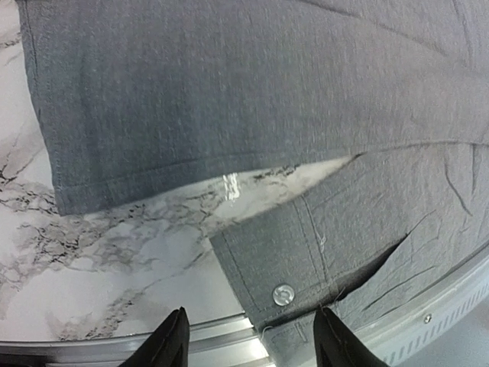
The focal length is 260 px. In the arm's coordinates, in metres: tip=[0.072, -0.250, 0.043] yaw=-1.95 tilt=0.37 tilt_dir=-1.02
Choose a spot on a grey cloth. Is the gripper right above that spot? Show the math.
Grey cloth: pixel (418, 199)
Going straight down, the gripper lands at: (236, 283)
Offset right in the picture ≈ 0.123 m
Offset up in the picture ≈ 0.036 m
Picture right, in the arm's axes = (cos(yaw), sin(yaw)) = (cos(-1.95), sin(-1.95)) = (-0.370, -0.929)
Picture up, in the arm's axes = (-sin(yaw), cos(yaw)) = (0.929, -0.370)
Move = offset right × picture right + offset up × picture up = 0.123 × (-0.370, -0.929) + 0.036 × (0.929, -0.370) = (-0.012, -0.128) m
Target = tip + move = (0.072, -0.250) + (-0.012, -0.128) = (0.060, -0.378) m
Length of the move = √((-0.012)² + (-0.128)²) = 0.129 m
Lined up (within 0.02 m)? 0.129 ≥ 0.02, so no
